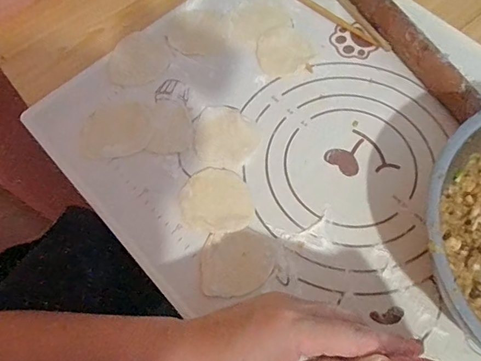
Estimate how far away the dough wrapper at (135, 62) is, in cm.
45.0
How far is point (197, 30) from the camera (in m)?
0.46
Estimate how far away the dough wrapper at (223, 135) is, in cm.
40.6
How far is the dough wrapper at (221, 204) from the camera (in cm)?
38.0
